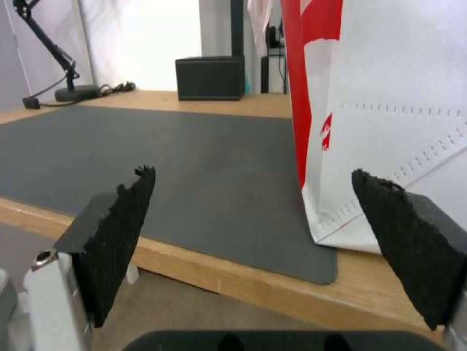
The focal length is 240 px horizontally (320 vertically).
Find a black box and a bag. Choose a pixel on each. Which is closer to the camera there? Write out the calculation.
Black box: at (208, 77), depth ~ 73.4 cm
Bag: at (378, 66), depth ~ 17.8 cm
Depths: 17.8 < 73.4
Answer: bag
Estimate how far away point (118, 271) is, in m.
0.092
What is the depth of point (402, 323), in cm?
19.1
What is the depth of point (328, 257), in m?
0.242
